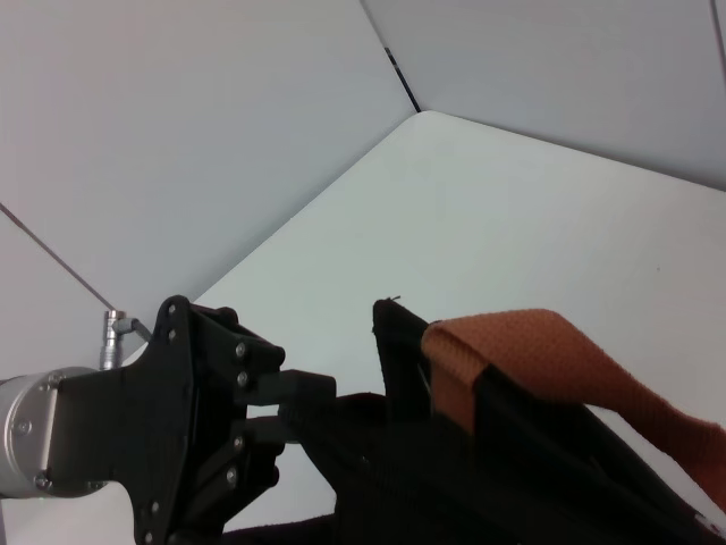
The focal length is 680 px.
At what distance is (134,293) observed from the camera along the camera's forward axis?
0.710 meters

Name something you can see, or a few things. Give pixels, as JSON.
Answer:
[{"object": "strap", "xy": [533, 352]}, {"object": "black fabric", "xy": [454, 476]}]

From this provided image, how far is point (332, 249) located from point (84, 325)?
0.863 feet

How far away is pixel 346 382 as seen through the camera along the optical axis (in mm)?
526

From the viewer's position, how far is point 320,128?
0.753m

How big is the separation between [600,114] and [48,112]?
1.534ft

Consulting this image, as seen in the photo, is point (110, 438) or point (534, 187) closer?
point (110, 438)

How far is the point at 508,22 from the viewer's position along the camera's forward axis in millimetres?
554

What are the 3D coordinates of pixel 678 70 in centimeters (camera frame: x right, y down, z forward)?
(19.9, -13.2, 44.9)

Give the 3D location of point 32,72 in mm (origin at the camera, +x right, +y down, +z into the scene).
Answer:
(-287, -172, 588)

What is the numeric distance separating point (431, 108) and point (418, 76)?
0.141 ft

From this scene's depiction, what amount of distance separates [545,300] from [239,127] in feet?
1.236

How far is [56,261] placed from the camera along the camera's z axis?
0.658m

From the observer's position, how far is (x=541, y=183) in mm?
580

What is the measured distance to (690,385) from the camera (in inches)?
15.31

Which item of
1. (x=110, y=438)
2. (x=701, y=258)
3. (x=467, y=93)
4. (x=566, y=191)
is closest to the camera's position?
(x=110, y=438)

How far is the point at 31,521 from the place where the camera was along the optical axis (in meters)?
0.614
